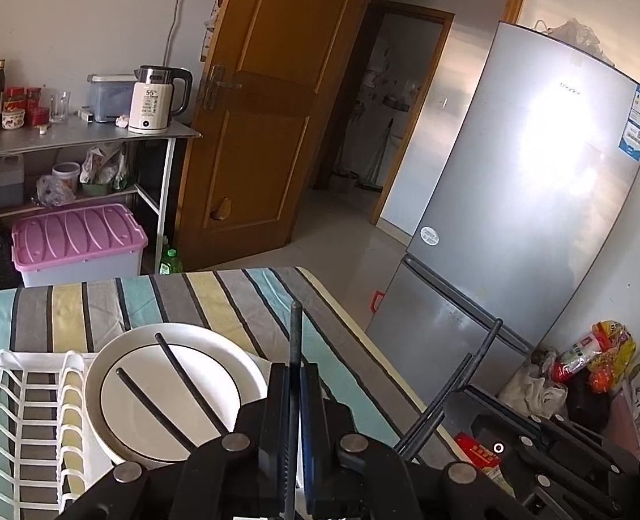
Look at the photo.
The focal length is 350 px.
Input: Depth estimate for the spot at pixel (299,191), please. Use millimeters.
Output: 1967
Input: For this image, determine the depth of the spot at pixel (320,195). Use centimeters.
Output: 327.7
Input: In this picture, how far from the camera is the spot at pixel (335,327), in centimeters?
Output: 51.2
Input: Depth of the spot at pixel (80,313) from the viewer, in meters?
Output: 0.357
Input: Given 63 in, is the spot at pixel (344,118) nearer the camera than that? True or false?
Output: False.
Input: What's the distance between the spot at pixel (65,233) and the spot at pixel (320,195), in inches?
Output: 97.0
